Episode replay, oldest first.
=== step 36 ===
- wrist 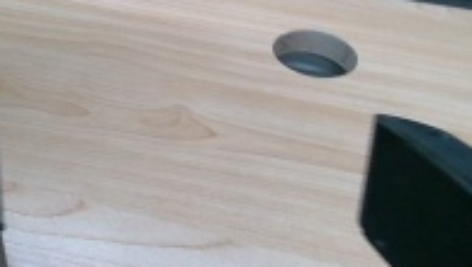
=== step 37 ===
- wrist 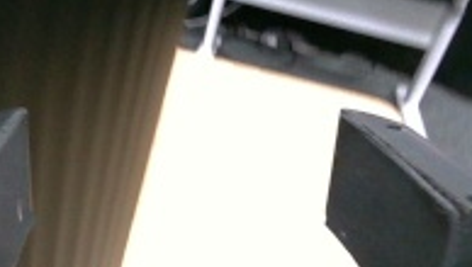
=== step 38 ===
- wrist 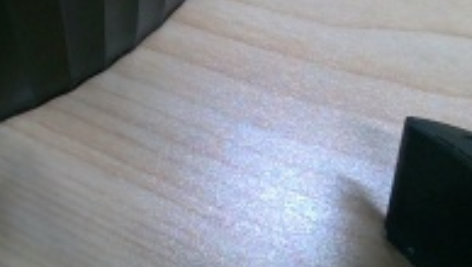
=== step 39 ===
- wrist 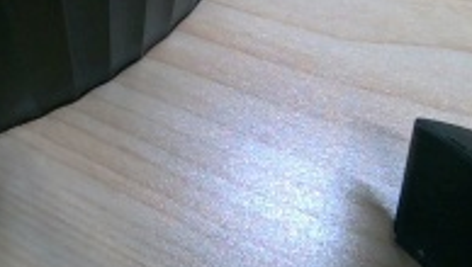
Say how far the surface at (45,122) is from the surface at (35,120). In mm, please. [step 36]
6 millimeters.
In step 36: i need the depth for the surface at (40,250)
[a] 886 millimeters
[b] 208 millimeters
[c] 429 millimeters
b
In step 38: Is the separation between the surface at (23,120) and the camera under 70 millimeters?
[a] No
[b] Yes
a
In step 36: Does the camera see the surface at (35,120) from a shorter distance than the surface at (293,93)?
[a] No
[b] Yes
b
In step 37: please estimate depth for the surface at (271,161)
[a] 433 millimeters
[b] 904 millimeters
a
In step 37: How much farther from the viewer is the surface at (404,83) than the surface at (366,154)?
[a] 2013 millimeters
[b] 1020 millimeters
a
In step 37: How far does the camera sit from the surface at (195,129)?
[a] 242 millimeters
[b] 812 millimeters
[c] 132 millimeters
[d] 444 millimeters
d
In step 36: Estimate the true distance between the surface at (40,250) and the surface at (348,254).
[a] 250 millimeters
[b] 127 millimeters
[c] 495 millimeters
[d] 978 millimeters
b
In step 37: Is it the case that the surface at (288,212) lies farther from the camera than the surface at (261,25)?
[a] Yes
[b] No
b
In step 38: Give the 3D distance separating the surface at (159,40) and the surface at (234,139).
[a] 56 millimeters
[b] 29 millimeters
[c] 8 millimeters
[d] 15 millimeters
b
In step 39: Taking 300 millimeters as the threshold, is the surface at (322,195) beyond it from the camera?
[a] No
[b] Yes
a
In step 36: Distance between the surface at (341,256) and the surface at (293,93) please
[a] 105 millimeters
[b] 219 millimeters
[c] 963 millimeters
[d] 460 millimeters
a
